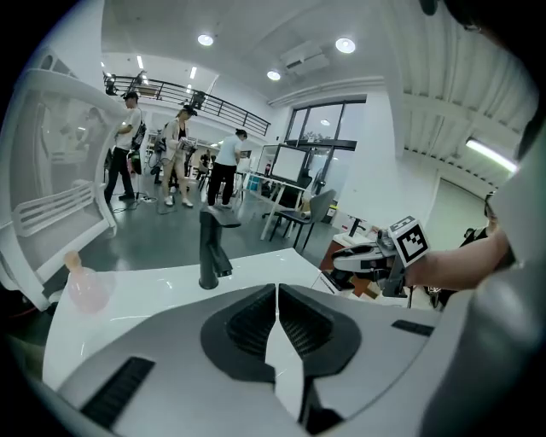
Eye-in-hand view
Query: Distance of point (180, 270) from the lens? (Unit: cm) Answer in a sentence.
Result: The camera is separated from point (180, 270) by 26.7 centimeters.
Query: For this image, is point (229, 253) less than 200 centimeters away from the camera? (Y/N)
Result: Y.
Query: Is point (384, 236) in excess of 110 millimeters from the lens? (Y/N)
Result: Y.
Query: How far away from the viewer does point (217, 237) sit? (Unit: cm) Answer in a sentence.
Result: Looking through the camera, point (217, 237) is about 23.1 centimeters away.
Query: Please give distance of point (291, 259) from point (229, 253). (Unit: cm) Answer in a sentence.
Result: The segment joining point (291, 259) and point (229, 253) has a length of 88.4 centimeters.
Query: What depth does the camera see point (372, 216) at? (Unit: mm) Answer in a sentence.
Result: From where the picture was taken, point (372, 216) is about 2979 millimeters away.
